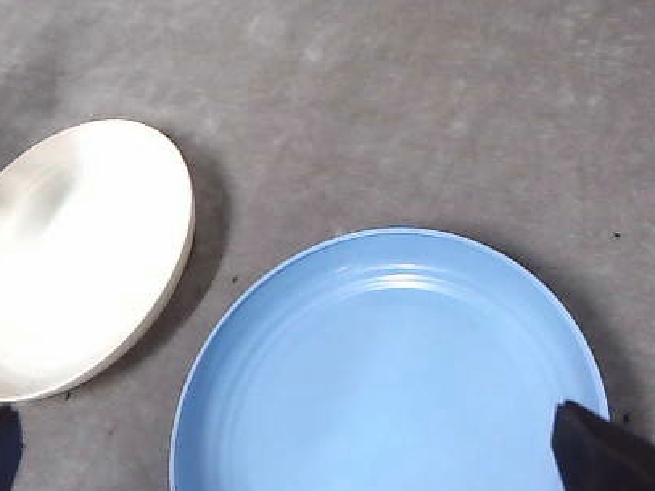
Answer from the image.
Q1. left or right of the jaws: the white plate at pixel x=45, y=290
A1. Left.

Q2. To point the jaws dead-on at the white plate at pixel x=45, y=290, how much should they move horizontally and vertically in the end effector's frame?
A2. Left 15.6 centimetres, then down 12.2 centimetres.

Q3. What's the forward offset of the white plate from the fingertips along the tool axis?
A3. Approx. 32.7 centimetres.

